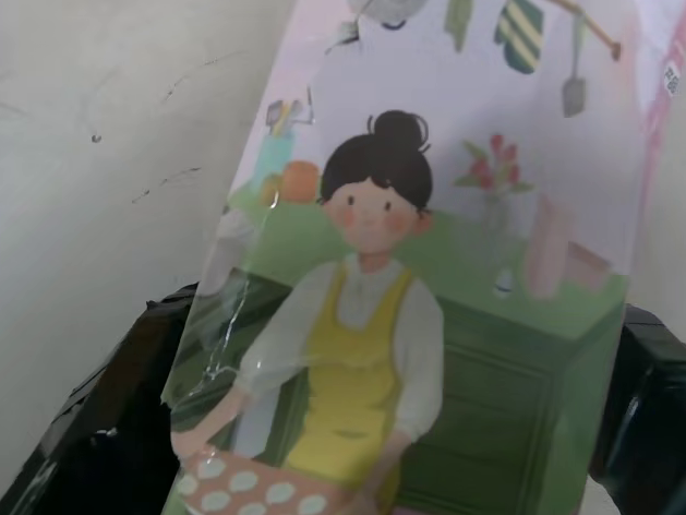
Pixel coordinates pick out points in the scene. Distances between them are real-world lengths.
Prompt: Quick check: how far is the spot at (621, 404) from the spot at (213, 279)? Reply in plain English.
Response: Just about 65 millimeters.

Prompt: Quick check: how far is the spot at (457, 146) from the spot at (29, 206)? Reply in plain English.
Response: Just about 98 millimeters.

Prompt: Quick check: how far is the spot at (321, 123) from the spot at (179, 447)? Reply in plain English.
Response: Just about 49 millimeters.

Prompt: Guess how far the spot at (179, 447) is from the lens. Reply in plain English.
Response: The camera is 58 millimeters from the spot at (179, 447).

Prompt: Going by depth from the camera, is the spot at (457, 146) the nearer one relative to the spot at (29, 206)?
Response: Yes

